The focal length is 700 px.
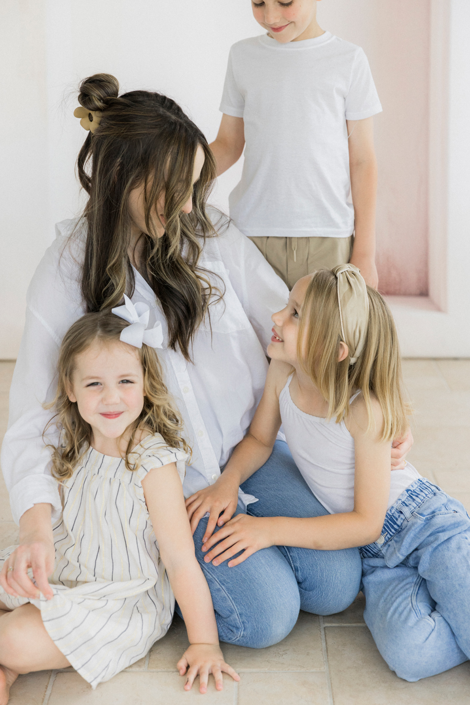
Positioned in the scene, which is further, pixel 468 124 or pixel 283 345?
pixel 468 124

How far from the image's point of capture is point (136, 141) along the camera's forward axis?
1.41m

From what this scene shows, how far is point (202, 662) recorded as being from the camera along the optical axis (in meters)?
1.38

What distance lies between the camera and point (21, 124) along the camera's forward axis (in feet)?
10.7

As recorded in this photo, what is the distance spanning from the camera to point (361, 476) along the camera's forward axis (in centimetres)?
149

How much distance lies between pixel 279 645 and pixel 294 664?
0.06m

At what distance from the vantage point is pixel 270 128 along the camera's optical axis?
6.35ft

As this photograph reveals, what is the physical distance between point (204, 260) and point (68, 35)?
2.11m

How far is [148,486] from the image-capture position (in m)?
1.44

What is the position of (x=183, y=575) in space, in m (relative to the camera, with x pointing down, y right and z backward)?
(0.45, -0.10, -1.41)

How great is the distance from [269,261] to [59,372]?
767 mm

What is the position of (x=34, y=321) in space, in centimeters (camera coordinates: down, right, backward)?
(-7, -44, -151)

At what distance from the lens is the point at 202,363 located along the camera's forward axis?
1632 mm

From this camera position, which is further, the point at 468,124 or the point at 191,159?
the point at 468,124

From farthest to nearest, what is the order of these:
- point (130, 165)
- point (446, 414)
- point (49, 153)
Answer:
point (49, 153) > point (446, 414) > point (130, 165)

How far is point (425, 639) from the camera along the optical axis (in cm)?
136

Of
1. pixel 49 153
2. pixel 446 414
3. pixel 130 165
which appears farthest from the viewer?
pixel 49 153

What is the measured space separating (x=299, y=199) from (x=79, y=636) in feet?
4.09

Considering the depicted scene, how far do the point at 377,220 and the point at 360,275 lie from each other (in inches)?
83.8

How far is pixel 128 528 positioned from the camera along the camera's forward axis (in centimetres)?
145

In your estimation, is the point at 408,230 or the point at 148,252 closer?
the point at 148,252

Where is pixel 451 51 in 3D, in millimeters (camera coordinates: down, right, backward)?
(-1333, 960, -3088)

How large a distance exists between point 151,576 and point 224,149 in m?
1.29
